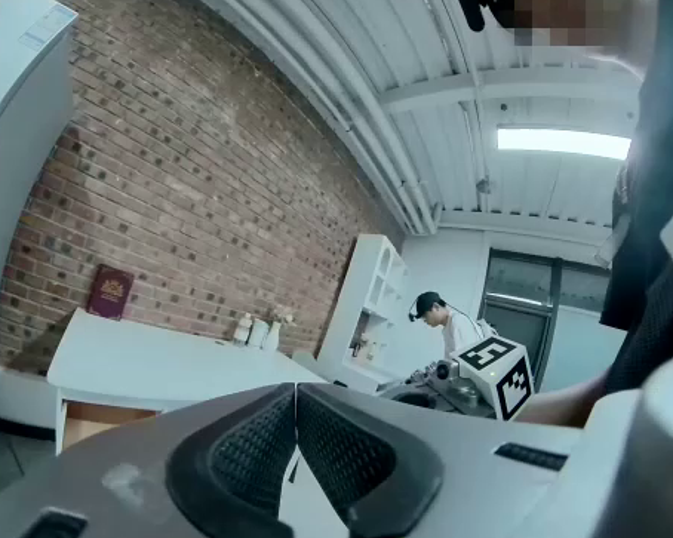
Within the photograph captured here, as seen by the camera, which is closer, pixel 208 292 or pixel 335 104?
pixel 208 292

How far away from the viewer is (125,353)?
1.671ft

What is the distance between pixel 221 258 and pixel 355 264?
1224mm

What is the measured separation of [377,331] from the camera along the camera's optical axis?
240.6 centimetres

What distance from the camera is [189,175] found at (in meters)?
0.902

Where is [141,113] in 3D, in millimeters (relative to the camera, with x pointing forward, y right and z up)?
(652, -836, 728)

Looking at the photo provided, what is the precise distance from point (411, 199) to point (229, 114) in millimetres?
2119

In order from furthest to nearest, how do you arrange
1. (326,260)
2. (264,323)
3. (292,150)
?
1. (326,260)
2. (292,150)
3. (264,323)

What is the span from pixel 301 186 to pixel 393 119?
47.77 inches

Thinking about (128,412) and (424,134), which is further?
(424,134)

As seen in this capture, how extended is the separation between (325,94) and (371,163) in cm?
78.9

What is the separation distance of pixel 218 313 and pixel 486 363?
1.251 m

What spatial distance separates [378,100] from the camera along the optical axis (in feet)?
5.246

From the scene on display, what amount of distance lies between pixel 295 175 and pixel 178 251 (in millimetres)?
937

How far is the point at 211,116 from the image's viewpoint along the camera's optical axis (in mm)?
932

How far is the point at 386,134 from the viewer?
1.639 metres

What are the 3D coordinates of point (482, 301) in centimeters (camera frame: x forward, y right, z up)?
(275.1, 190.3, -40.7)

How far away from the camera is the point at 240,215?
3.876ft

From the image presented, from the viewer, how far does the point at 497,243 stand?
2.828 metres

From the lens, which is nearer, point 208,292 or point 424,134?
point 208,292

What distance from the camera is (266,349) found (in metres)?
1.311

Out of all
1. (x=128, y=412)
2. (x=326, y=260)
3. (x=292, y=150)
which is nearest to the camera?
(x=128, y=412)

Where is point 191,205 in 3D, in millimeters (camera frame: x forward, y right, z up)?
(941, -703, 326)
